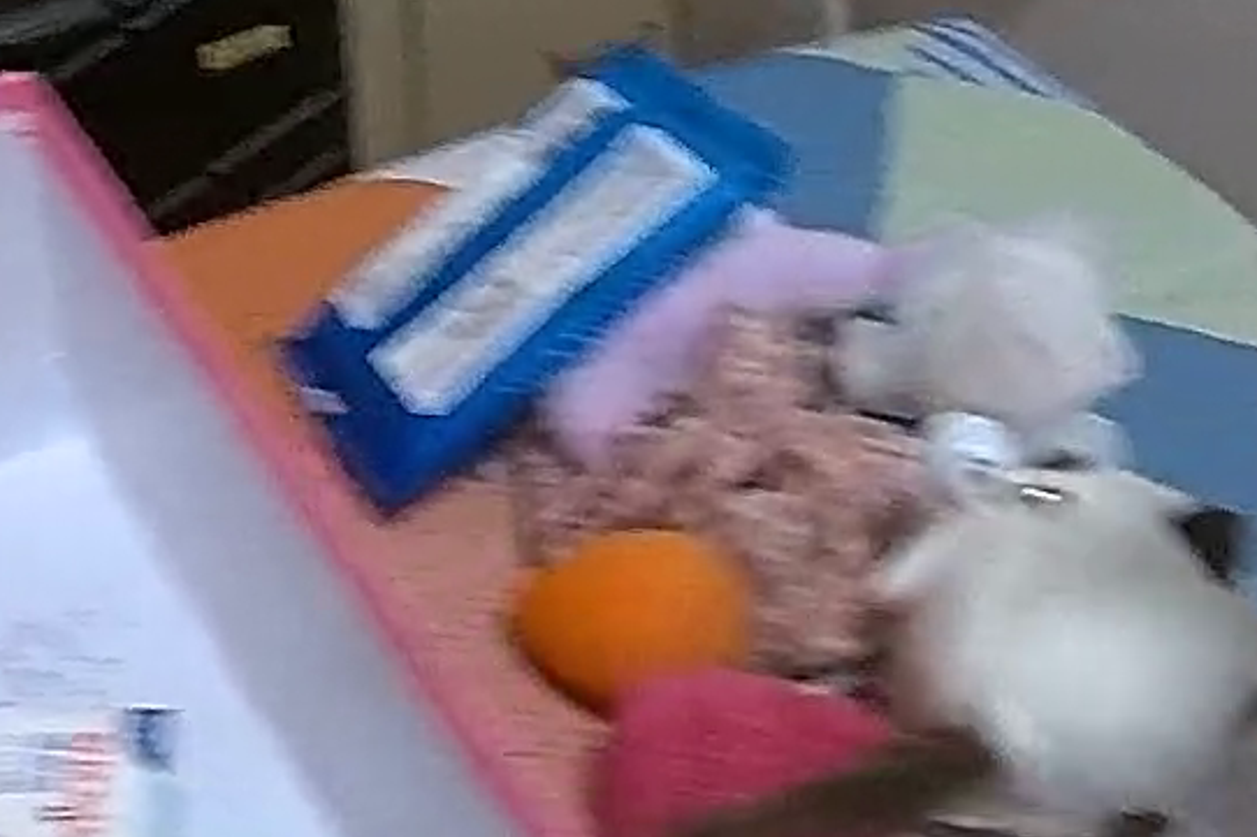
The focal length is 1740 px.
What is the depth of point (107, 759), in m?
0.338
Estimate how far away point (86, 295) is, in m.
0.371
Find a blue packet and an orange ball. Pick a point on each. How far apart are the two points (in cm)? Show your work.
Blue packet: pixel (444, 335), depth ~ 42.9 cm
Orange ball: pixel (636, 608), depth ~ 37.0 cm
Offset across the image ~ 8.4 cm
Depth offset = 42.9 - 37.0 = 5.9 cm
Distance = sqrt(offset across the image**2 + depth offset**2) = sqrt(8.4**2 + 5.9**2) = 10.3 cm
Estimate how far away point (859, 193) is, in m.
0.542
